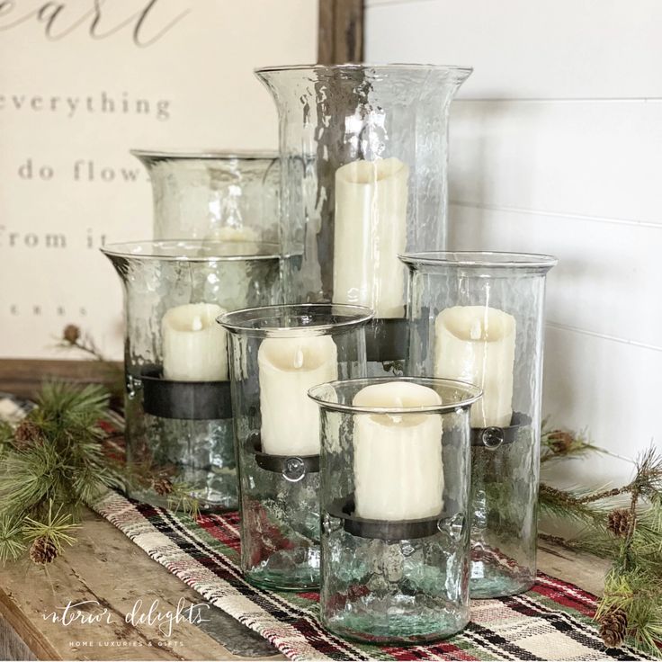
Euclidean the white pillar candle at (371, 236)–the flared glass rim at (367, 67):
0.17 metres
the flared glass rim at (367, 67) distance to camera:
1.57 metres
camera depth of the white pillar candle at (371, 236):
1.61 metres
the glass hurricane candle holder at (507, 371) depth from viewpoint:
1.49 metres
